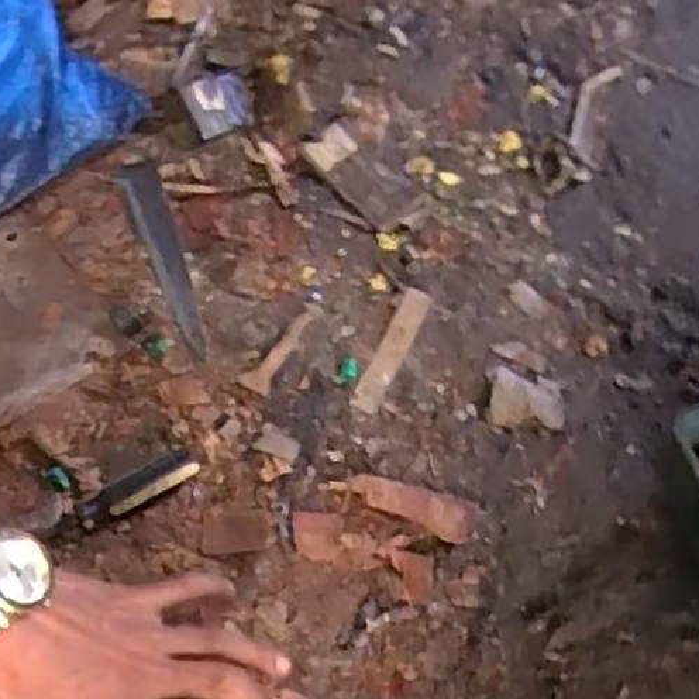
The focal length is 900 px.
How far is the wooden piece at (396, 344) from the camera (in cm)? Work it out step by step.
Edge pixels: (421, 291), (360, 412)
True span ≈ 10.0 cm
Span in pixels = sqrt((421 - 360)^2 + (412 - 291)^2) = 136 px
Depth = focal length * true span / span in pixels = 900 * 10.0 / 136 = 66.2 cm
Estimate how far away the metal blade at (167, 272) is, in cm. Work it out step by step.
Edge pixels: (132, 163), (201, 359)
True span ≈ 15.9 cm
Span in pixels = sqrt((201 - 132)^2 + (359 - 163)^2) = 208 px
Depth = focal length * true span / span in pixels = 900 * 15.9 / 208 = 68.8 cm
